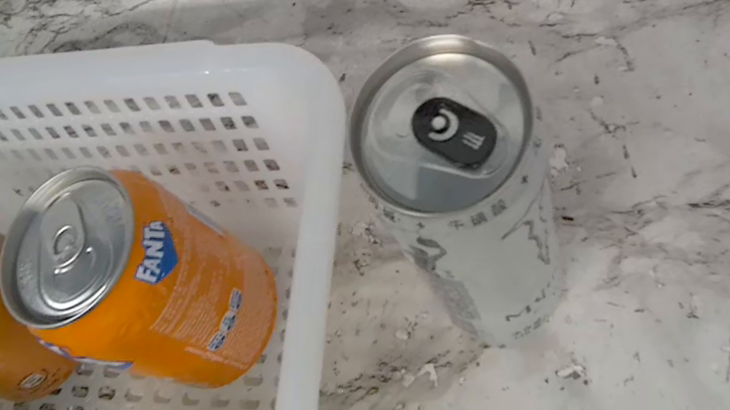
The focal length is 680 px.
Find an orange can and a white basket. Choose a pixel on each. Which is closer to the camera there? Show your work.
Orange can: at (140, 289), depth ≈ 23.1 cm
White basket: at (227, 119), depth ≈ 29.7 cm
Depths: 23.1 < 29.7
Closer to the camera: orange can
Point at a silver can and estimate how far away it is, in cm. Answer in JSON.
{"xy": [448, 139], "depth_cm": 18.9}
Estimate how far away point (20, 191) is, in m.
0.365
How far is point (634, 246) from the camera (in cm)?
30.1
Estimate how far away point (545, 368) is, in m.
0.289
